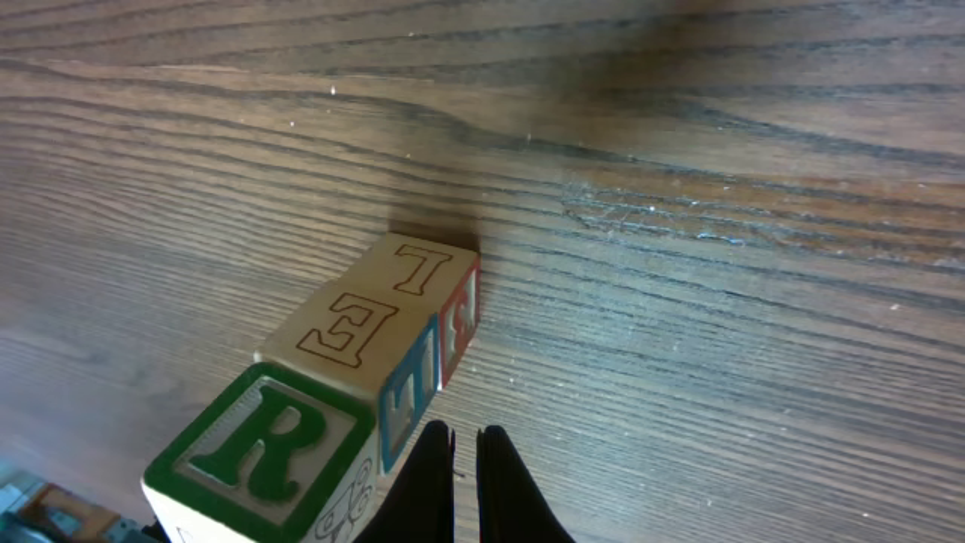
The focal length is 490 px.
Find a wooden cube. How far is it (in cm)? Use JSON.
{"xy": [263, 475], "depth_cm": 8.2}
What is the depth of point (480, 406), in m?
0.181
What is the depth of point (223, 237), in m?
0.181
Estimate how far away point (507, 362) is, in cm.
16.4
